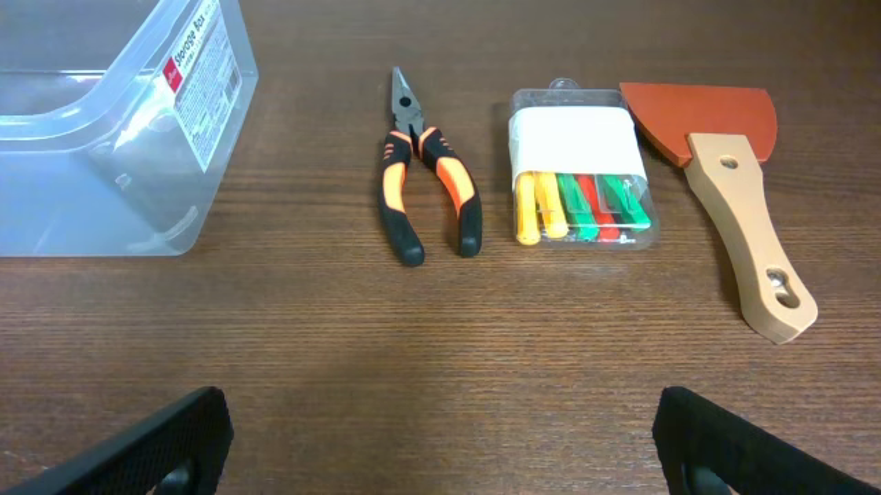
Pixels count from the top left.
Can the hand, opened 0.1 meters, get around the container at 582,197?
yes
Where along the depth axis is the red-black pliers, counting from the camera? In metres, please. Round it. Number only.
0.28
